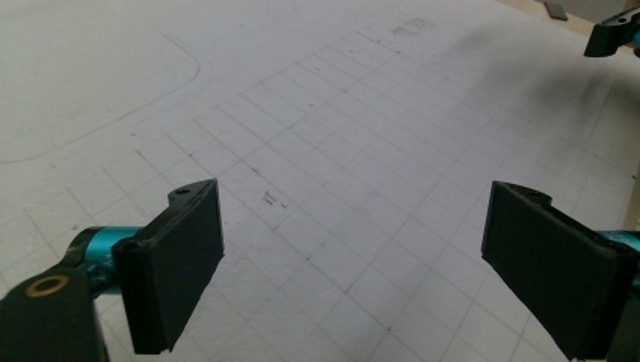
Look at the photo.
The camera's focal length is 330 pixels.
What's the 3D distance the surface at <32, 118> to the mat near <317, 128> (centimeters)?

In the real scene, the surface at <32, 118> and the mat near <317, 128> are separated by 17.7 centimeters, point to point.

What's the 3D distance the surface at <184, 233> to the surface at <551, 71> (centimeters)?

In the real scene, the surface at <184, 233> and the surface at <551, 71> are separated by 35.3 centimeters, point to point.

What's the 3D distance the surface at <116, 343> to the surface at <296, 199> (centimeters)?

In the real scene, the surface at <116, 343> and the surface at <296, 199> are separated by 10.3 centimeters, point to point.

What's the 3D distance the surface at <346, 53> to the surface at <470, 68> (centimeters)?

In the real scene, the surface at <346, 53> and the surface at <470, 68> are separated by 11.2 centimeters, point to point.

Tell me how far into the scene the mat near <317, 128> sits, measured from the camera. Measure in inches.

Measured from the camera, the mat near <317, 128> is 8.7 inches away.

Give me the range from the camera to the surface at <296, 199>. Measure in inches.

Seen from the camera, the surface at <296, 199> lies at a depth of 7.3 inches.

